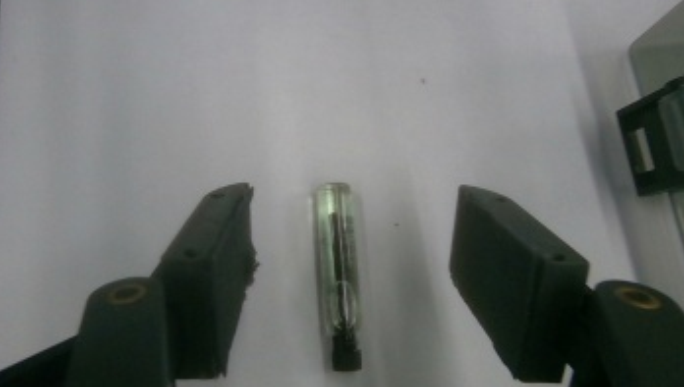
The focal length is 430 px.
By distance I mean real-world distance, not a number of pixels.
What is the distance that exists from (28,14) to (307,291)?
136 millimetres

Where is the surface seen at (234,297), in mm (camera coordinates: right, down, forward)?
(-20, 20, 80)

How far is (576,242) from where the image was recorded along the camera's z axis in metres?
0.13

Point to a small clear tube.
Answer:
(337, 264)

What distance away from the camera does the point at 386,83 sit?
13.9cm

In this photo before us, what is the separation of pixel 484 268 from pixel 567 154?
71 mm

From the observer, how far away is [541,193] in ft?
0.44

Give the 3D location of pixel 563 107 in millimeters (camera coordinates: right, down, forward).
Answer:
(70, -27, 139)

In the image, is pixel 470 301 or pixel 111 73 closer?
pixel 470 301

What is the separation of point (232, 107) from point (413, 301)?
8.2 centimetres

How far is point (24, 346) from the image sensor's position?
0.12 meters

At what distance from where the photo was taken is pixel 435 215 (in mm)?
131

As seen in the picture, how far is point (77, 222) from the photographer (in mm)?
127

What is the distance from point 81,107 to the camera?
0.14 metres

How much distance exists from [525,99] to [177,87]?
0.369 ft

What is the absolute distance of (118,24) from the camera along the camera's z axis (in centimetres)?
14.1

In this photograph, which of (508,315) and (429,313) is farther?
(429,313)

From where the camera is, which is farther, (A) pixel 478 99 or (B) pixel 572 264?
(A) pixel 478 99
